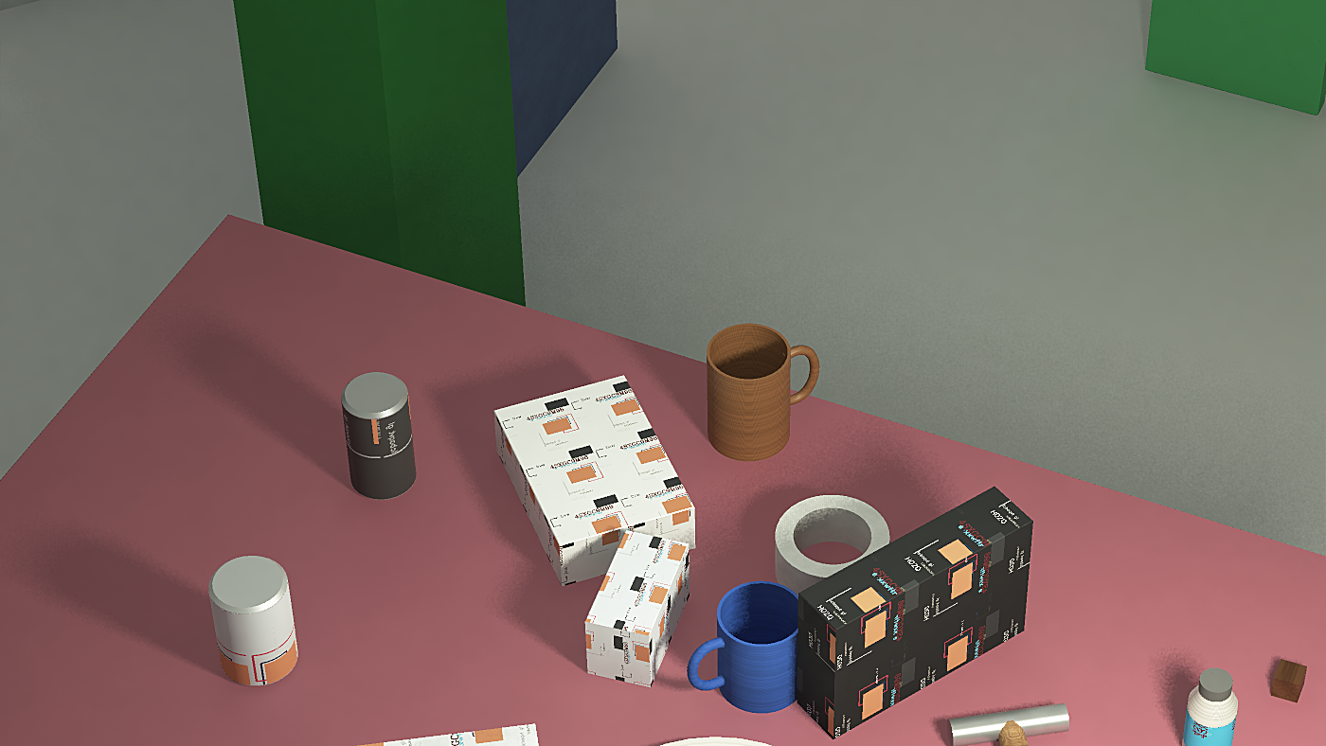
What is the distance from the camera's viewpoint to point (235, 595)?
3.08m

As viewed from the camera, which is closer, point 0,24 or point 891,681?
point 891,681

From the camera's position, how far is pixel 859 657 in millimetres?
3032

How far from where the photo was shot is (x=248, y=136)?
508.6 cm

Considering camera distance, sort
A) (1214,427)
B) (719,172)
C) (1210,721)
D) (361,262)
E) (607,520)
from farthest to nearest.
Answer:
1. (719,172)
2. (1214,427)
3. (361,262)
4. (607,520)
5. (1210,721)

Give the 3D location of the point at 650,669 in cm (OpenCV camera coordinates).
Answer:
(-1.2, 28.0, 312.0)

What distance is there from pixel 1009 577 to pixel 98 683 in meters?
0.87

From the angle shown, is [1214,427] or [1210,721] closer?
[1210,721]

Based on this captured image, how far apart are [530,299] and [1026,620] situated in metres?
1.74

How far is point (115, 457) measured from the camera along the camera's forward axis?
3.38 metres

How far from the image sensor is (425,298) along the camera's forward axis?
3541 mm

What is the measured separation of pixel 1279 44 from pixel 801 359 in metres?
0.93

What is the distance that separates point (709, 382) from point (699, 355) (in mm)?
1398

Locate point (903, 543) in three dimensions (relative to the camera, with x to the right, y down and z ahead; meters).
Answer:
(0.221, 0.158, 3.056)

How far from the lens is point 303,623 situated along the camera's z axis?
3207mm

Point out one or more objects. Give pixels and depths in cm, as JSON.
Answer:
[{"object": "mug", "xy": [754, 648], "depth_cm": 305.0}, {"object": "bottle", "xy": [1211, 710], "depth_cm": 300.6}]

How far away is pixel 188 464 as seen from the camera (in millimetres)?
3367

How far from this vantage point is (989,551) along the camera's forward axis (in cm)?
306.0
